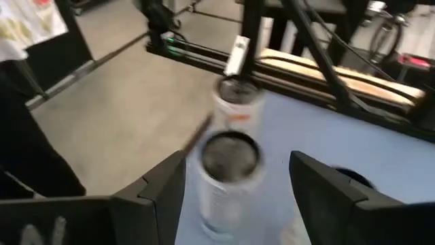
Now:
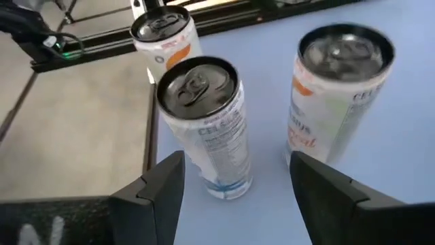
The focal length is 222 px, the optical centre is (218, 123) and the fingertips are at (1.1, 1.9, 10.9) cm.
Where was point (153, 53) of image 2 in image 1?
[219, 106]
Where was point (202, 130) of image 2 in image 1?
[215, 187]
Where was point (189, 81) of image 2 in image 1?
[228, 148]
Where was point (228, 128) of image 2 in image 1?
[232, 196]
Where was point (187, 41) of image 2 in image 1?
[249, 111]
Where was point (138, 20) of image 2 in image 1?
[225, 77]
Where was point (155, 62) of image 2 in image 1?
[218, 111]
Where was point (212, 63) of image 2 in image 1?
[250, 145]
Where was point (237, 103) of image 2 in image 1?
[248, 185]
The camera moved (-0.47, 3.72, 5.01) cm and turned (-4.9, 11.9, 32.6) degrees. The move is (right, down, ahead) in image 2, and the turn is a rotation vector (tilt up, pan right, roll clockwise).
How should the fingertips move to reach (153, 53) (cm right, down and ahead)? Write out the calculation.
Same point in image 1: (219, 106)
Lens distortion: small
Corrected for the turn = (219, 106) rotated by (4.9, -11.9, -32.6) degrees = (159, 102)
Shift in y = 102 - 53 = 49 px
Pixels from centre = 102 - 123 = -21 px
Depth = (focal length · move down - pixels from centre · move ahead) / shift = (222 · 3.72 - (-21) · 5.01) / 49 = (825.84 - (-105.21)) / 49 = 931.05 / 49 = 19.0 cm
Right of the camera = (x - centre x) · depth / focal length = (153 - 218) · 19.0 / 222 = -5.6 cm
Down from the camera = (y - centre y) · depth / focal length = (53 - 123) · 19.0 / 222 = -6.0 cm
Offset = (right, down, depth) - fingertips = (-5.6, -6.0, 19.0) - (1.1, 1.9, 10.9) = (-6.7, -7.9, 8.1) cm
Between the fingers? no
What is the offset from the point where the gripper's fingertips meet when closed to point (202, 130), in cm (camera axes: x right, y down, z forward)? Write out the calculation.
Same point in image 1: (215, 187)
Lens distortion: small
Corrected for the turn = (215, 187) rotated by (4.9, -11.9, -32.6) degrees = (201, 173)
Shift in y = 173 - 130 = 43 px
Pixels from centre = 173 - 123 = 50 px
Depth = (focal length · move down - pixels from centre · move ahead) / shift = (222 · 3.72 - 50 · 5.01) / 43 = (825.84 - 250.5) / 43 = 575.34 / 43 = 13.4 cm
Right of the camera = (x - centre x) · depth / focal length = (202 - 218) · 13.4 / 222 = -1.0 cm
Down from the camera = (y - centre y) · depth / focal length = (130 - 123) · 13.4 / 222 = 0.4 cm
Offset = (right, down, depth) - fingertips = (-1.0, 0.4, 13.4) - (1.1, 1.9, 10.9) = (-2.1, -1.5, 2.5) cm
Between the fingers? no
